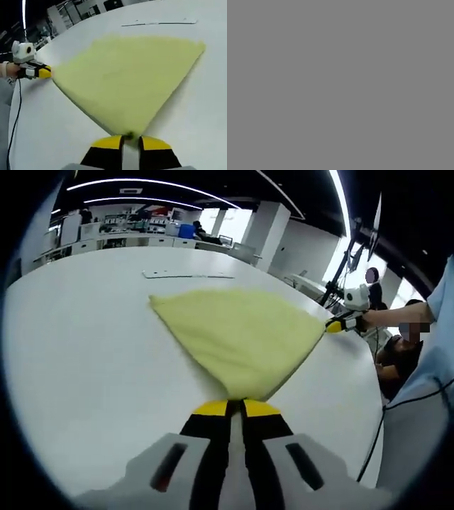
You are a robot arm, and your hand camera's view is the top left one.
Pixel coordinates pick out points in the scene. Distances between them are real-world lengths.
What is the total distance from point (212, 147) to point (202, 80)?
0.09 m

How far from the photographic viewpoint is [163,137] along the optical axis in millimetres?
110

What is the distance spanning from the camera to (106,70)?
0.24m

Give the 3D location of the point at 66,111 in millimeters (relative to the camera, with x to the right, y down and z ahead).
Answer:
(-81, 47, 206)

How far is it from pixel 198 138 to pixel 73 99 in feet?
0.66

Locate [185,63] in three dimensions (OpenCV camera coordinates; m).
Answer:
(0.103, -0.030, 0.158)

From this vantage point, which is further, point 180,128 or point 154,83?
point 154,83

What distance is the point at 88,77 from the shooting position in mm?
252

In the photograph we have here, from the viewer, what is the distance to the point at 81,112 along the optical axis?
188mm

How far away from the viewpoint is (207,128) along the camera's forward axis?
92mm

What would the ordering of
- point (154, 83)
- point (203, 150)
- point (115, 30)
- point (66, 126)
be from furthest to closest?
point (115, 30) → point (66, 126) → point (154, 83) → point (203, 150)

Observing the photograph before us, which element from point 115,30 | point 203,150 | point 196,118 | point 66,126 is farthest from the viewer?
point 115,30

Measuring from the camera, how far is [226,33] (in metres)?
0.17

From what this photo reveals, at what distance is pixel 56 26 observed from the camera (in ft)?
16.23

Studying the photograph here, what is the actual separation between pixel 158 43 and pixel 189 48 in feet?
0.23

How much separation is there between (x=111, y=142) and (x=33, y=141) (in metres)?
0.18

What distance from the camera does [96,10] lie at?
3.15 m

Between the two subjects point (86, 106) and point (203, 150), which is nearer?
point (203, 150)

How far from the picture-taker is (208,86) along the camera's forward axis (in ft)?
0.40

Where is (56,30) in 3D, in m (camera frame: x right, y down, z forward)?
(-2.726, -2.454, 5.001)

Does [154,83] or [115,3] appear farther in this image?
[115,3]

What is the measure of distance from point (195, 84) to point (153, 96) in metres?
0.06

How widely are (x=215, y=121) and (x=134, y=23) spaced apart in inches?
17.70
